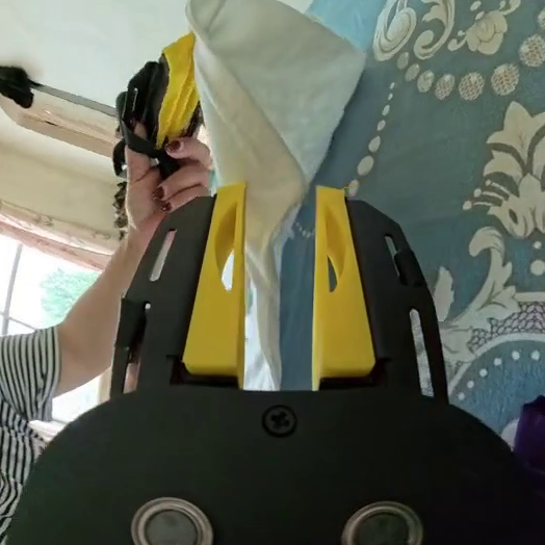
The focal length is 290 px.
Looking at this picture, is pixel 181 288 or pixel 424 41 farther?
pixel 424 41

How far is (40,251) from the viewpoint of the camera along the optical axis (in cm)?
280.0

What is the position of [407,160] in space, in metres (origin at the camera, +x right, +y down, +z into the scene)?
(0.092, -0.072, 0.174)

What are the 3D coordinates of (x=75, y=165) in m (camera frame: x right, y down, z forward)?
(-2.224, -1.056, 2.673)

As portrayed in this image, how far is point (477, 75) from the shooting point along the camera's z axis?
11.7 centimetres

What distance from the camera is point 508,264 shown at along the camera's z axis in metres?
0.10

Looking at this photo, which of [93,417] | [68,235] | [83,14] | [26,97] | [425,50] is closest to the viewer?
[93,417]

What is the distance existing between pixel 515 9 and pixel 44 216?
3.91 metres

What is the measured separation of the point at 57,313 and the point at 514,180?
168.08 inches

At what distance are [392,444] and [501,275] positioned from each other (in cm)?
9.9

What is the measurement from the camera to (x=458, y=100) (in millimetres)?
132

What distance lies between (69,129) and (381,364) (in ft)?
8.75

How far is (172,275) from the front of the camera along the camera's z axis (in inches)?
3.23

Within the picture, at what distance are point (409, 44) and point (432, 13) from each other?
0.113 ft

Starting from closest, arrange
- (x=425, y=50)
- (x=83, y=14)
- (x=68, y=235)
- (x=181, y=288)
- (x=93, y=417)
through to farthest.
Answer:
(x=93, y=417) → (x=181, y=288) → (x=425, y=50) → (x=83, y=14) → (x=68, y=235)

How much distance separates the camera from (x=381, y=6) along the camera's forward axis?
21.4cm

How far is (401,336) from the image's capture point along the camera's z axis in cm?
7.0

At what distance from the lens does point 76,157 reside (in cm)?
237.4

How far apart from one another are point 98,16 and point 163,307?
103.1 cm

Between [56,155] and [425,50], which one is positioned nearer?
[425,50]

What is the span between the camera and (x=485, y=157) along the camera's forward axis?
0.12 m

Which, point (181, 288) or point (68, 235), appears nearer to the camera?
point (181, 288)

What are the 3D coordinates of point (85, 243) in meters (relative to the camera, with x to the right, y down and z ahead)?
(-2.134, -0.223, 2.962)
